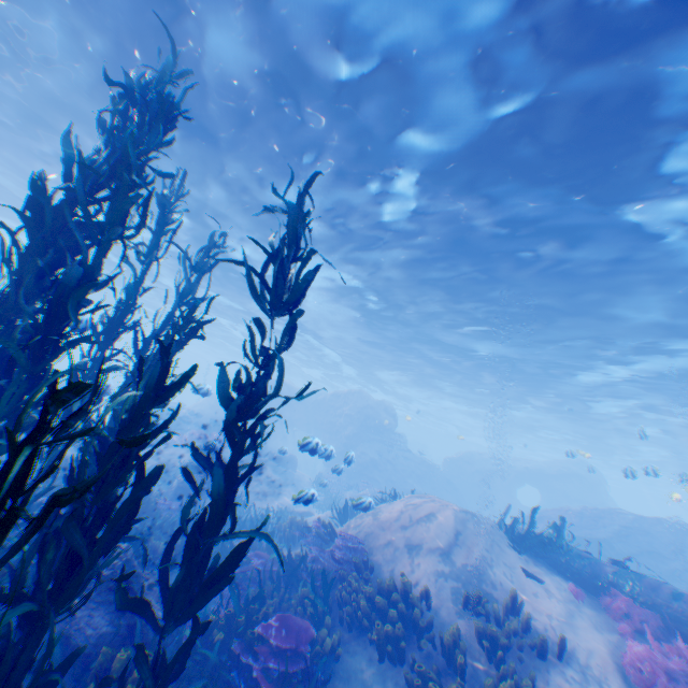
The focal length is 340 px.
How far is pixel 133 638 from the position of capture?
5.46 m

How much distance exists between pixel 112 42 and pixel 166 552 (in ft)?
42.7

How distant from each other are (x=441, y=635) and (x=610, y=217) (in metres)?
11.7

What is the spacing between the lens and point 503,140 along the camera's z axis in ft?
29.3

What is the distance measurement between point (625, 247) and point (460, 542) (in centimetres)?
1046

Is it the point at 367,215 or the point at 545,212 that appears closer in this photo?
the point at 545,212

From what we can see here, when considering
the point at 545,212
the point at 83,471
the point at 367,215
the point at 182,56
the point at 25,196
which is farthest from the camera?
the point at 25,196

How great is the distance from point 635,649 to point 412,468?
75.7 feet

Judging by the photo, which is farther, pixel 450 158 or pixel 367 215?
pixel 367 215

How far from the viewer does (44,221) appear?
14.0 ft

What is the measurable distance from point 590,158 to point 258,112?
925 centimetres

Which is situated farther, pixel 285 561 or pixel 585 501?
pixel 585 501

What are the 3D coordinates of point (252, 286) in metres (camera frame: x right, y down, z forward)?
(-1.17, -0.73, 4.39)

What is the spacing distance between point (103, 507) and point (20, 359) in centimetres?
166

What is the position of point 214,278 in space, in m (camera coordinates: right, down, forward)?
(-9.13, -4.58, 24.23)

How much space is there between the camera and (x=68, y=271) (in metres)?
3.80

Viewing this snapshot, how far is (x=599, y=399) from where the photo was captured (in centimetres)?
2419

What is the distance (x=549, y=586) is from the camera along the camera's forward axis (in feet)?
29.0

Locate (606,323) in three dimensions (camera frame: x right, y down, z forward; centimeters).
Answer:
(1166, -93, 1526)

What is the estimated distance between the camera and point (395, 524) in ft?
33.1

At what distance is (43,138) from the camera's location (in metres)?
14.7

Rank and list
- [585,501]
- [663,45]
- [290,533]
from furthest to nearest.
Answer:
[585,501] > [290,533] > [663,45]

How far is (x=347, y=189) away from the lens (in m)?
12.3
